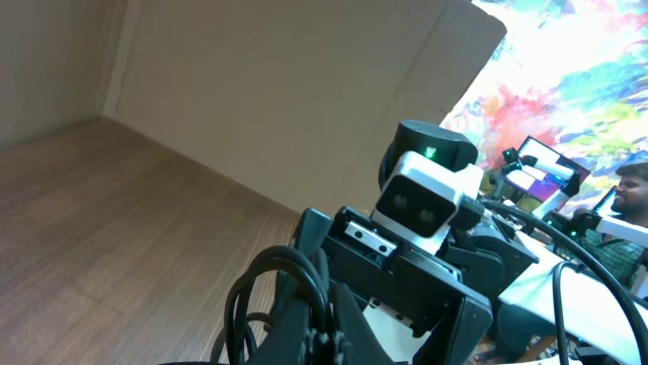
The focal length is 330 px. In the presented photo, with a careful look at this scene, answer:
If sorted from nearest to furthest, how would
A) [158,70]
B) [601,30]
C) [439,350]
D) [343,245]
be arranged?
[439,350] < [343,245] < [158,70] < [601,30]

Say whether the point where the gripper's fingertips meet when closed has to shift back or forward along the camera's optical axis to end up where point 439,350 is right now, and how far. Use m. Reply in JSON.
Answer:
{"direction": "forward", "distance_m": 0.099}

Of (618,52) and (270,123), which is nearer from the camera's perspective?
(270,123)

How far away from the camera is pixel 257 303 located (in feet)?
2.02

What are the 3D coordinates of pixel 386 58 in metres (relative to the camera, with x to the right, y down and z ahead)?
(0.143, -0.289, 0.757)

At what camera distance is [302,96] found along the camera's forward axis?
2.668 ft

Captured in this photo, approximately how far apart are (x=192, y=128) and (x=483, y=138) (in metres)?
2.19

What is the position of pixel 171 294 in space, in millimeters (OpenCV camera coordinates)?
(-256, 186, 546)

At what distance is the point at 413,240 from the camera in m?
0.24

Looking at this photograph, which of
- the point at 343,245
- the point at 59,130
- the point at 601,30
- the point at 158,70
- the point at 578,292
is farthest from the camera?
the point at 601,30

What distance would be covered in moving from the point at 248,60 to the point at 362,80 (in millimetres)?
281

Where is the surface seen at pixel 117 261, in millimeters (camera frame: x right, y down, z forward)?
(-349, 131, 549)

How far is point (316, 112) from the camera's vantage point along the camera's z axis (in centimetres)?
82.4

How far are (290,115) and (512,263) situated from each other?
0.65 m

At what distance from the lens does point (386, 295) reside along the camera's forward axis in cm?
23.9

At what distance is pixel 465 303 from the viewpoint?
0.20 m

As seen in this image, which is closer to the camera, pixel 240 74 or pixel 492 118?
pixel 240 74

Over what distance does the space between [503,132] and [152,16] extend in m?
2.37

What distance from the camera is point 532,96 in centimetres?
227.8

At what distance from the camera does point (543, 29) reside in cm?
211.8

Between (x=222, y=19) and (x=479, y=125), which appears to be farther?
(x=479, y=125)

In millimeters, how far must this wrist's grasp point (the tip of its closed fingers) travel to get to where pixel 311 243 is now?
114

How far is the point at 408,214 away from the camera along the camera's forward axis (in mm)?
204

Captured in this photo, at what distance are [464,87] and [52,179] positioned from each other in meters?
0.88

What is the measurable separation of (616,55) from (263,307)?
8.942ft

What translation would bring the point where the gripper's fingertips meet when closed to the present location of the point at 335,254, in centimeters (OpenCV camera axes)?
(0.9, 1.9, 14.9)

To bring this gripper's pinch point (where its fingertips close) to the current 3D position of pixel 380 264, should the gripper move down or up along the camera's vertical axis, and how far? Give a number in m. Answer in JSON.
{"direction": "down", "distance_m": 0.024}
